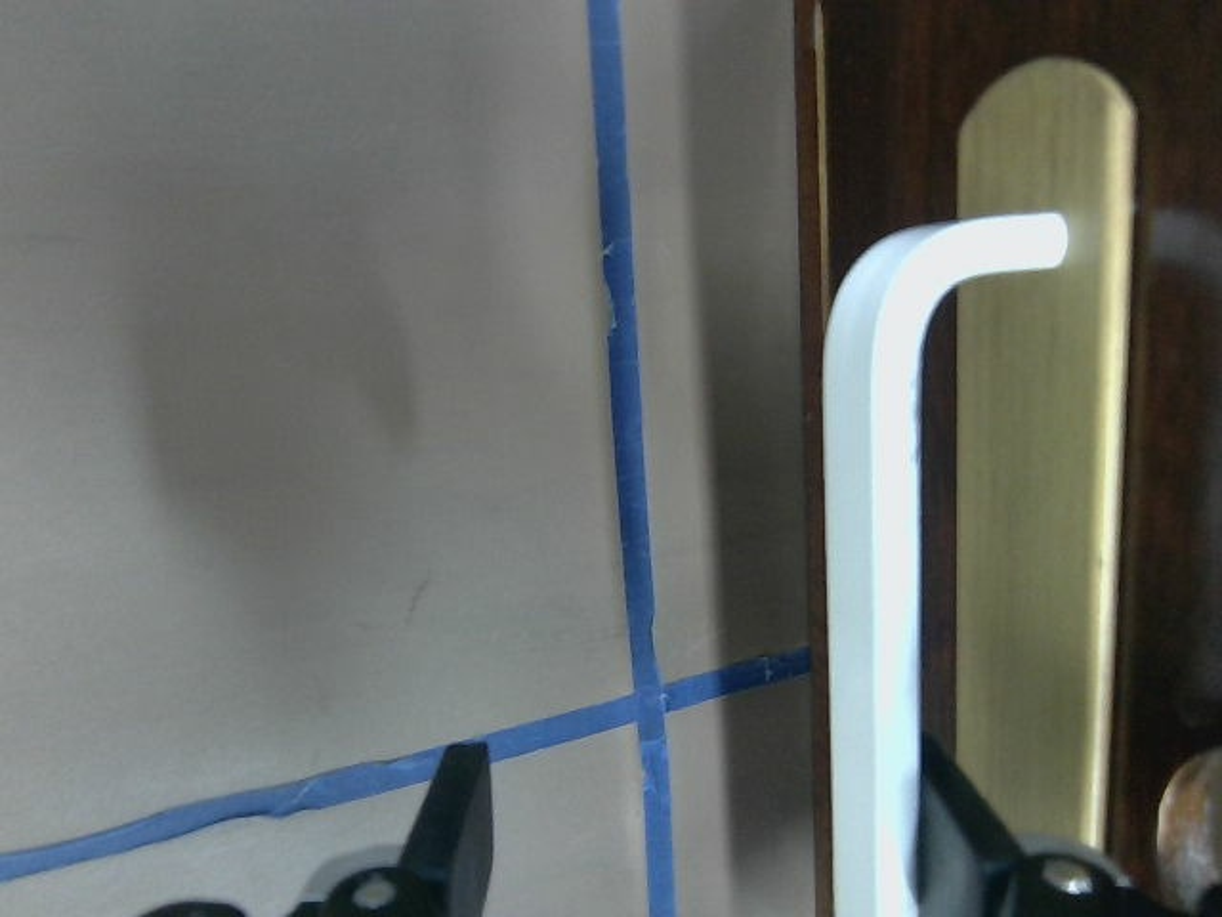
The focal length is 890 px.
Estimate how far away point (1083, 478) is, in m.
0.125
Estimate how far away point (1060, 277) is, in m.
0.129
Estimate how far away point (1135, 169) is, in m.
0.142
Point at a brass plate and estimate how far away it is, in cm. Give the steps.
Pixel: (1045, 138)
Edges: (957, 448), (1121, 452)
Apparent size = √((1121 − 957)² + (452 − 448)²) = 164 px
Real size ≈ 2.5 cm
Distance from the camera = focal length × real size / apparent size = 890 × 2.5 / 164 = 13.6 cm
